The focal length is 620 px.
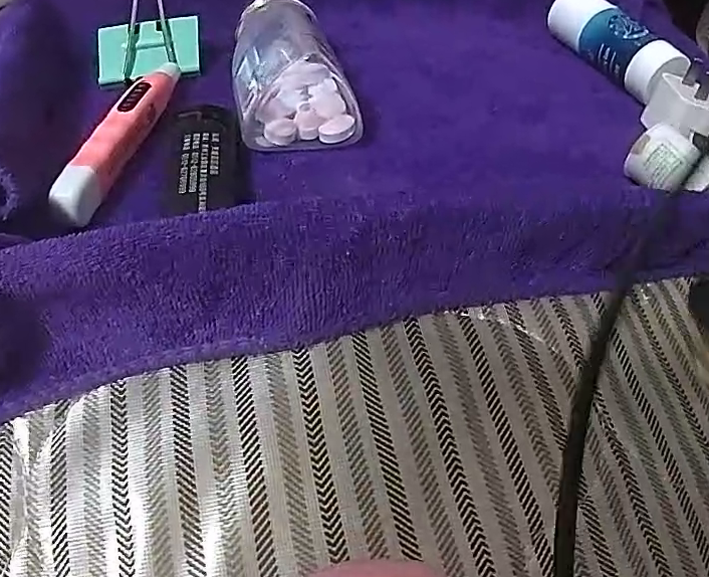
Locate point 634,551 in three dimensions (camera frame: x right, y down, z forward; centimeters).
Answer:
(7.1, 6.2, 13.2)

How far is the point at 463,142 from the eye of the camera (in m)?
0.229

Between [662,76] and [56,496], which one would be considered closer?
[56,496]

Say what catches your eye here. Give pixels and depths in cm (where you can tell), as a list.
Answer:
- white plug (683, 104): 24.5 cm
- black stick (203, 161): 18.6 cm
- purple towel (412, 199): 15.0 cm
- pink pen (112, 146): 18.6 cm
- white-and-blue bottle (608, 38): 28.2 cm
- clear pill bottle (296, 78)

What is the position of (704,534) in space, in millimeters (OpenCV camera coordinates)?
(95, 61, 137)

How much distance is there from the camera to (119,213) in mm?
184

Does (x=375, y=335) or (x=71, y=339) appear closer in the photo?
(x=71, y=339)

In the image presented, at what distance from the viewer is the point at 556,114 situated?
25.9 centimetres

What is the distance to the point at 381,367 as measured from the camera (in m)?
0.161

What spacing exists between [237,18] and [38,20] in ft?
0.307

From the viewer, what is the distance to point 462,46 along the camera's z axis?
29.1cm

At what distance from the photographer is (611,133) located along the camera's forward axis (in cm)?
25.8

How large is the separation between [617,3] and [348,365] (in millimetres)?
301

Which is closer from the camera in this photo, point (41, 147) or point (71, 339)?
point (71, 339)

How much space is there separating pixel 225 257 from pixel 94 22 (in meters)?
0.189

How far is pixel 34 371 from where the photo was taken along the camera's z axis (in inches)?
5.42

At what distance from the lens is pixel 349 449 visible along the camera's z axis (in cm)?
14.4
